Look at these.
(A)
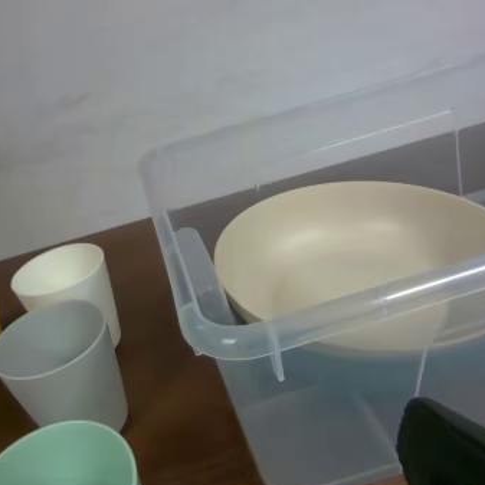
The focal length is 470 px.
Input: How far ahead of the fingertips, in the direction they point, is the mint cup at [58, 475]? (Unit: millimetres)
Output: Something like 91 millimeters.
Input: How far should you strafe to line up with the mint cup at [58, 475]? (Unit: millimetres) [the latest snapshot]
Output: Estimate: 61 millimeters to the left.
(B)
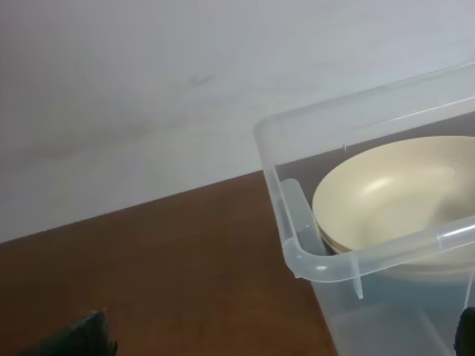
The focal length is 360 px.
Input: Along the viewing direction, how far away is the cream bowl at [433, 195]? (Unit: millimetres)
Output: 383 millimeters from the camera.
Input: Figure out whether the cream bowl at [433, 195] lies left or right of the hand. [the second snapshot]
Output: Right.
